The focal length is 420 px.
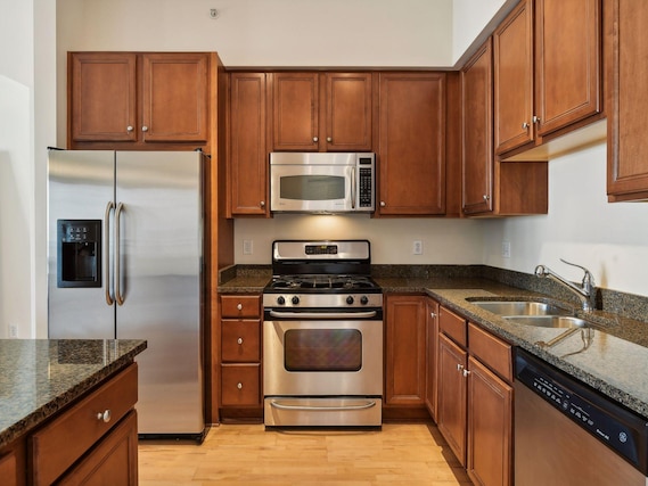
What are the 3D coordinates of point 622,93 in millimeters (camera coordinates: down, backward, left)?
(-456, -1308, -913)

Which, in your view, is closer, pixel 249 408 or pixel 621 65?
pixel 621 65

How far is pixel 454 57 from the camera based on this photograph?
9.70ft

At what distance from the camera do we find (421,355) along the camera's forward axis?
280cm

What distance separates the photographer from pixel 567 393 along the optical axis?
4.00ft

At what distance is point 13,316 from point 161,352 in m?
1.36

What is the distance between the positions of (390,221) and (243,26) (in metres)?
1.81

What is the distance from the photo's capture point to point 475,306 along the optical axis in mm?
2074

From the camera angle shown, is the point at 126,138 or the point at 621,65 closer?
the point at 621,65

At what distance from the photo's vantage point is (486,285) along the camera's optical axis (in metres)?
2.92

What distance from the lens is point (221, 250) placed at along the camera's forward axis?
2929mm

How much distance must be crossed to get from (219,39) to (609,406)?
3.13 meters

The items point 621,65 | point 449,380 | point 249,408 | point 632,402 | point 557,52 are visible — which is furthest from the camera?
point 249,408

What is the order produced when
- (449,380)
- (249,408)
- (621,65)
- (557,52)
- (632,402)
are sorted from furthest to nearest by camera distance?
(249,408)
(449,380)
(557,52)
(621,65)
(632,402)

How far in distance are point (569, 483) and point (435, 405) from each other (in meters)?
1.42

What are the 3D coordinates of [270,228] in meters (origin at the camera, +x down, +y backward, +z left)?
(-0.12, -3.34, 0.42)

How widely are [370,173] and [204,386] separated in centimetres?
181

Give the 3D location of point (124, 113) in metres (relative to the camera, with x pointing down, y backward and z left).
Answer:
(-0.87, -2.82, 1.34)

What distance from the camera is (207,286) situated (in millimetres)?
2727

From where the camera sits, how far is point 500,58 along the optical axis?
2325 mm

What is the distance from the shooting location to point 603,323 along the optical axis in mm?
1706

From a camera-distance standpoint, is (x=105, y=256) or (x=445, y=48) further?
(x=445, y=48)

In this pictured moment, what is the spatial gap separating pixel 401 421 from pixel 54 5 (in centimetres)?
358
